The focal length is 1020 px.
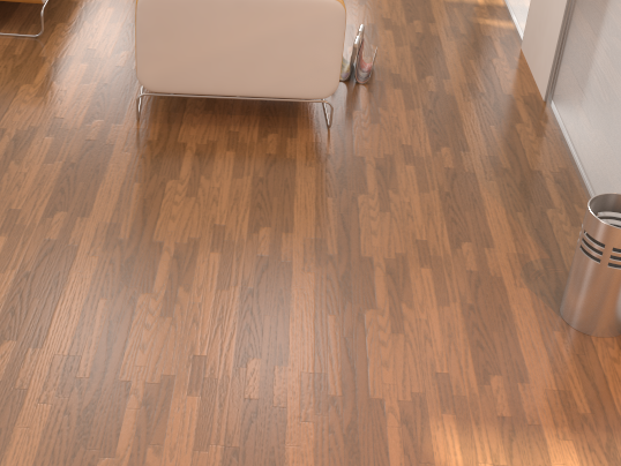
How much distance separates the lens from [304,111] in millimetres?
4934

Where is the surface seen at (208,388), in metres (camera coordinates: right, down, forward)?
(-0.32, 0.49, 3.23)

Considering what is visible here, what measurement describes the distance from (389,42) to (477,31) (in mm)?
601

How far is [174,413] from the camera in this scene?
3120 millimetres

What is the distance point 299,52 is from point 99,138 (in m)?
0.96

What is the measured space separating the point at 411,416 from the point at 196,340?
0.76 m

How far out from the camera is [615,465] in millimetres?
3101

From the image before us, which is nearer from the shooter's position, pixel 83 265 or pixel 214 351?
pixel 214 351

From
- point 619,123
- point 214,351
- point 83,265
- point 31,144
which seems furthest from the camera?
point 31,144

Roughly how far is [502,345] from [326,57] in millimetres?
1656

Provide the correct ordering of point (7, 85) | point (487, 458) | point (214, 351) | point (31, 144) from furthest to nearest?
1. point (7, 85)
2. point (31, 144)
3. point (214, 351)
4. point (487, 458)

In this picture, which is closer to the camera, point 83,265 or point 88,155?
point 83,265

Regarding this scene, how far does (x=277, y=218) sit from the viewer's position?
13.5 ft

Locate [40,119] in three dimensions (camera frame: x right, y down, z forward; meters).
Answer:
(-1.22, -0.52, 4.63)

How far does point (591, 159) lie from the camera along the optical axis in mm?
4472

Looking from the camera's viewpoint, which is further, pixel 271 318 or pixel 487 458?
pixel 271 318

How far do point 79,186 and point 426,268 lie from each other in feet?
4.77

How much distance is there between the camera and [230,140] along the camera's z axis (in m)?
4.62

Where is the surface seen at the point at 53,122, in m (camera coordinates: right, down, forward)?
(-1.16, -0.50, 4.62)

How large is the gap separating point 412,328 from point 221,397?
2.50 ft

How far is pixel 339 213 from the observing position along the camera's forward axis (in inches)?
164

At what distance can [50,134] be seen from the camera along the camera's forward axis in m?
4.52

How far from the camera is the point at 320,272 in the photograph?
3.81 meters
